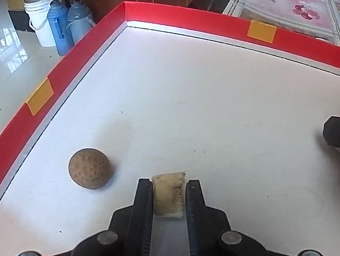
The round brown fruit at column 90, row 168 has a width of 2.4 cm.
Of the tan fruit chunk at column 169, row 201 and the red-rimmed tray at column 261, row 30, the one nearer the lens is the tan fruit chunk.
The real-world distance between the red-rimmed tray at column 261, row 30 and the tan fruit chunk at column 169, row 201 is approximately 17.1 cm.
